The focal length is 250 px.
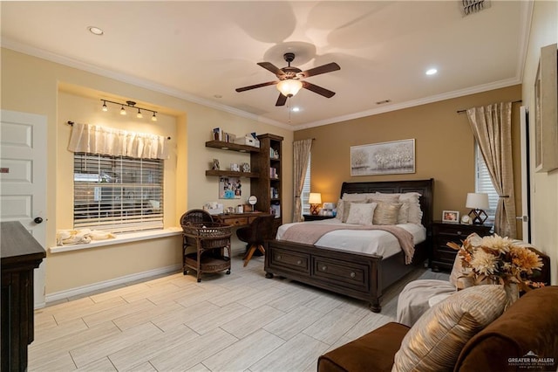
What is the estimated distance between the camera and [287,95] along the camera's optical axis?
118 inches

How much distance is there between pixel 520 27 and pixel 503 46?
15.0 inches

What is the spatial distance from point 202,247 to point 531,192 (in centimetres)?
392

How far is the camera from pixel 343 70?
345 centimetres

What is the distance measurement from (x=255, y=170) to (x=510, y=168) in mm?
4243

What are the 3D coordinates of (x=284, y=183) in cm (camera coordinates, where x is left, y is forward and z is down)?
(-14, 618, -5)

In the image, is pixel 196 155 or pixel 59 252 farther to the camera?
pixel 196 155

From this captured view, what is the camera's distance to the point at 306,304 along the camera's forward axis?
2.94 metres

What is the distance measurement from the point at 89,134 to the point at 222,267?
2.65m

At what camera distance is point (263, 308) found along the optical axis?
2818 mm

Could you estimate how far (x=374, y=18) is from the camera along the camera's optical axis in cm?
241

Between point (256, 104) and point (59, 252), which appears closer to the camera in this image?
point (59, 252)

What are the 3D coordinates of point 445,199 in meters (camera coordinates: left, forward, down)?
(-2.85, 4.33, 0.23)

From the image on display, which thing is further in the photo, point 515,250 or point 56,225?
point 56,225

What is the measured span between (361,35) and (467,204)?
283 centimetres

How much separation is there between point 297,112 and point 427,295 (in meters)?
4.25

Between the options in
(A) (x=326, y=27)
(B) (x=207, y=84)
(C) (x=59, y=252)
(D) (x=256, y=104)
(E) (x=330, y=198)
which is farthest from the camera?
(E) (x=330, y=198)

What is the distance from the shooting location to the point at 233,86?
3.97m

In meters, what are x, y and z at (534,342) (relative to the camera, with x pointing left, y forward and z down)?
(-0.66, 0.66, 0.41)

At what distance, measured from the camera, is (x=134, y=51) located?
2977mm

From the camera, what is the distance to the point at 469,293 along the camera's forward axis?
0.93 m

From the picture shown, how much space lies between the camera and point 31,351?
6.80ft

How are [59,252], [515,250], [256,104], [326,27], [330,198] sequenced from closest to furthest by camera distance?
1. [515,250]
2. [326,27]
3. [59,252]
4. [256,104]
5. [330,198]
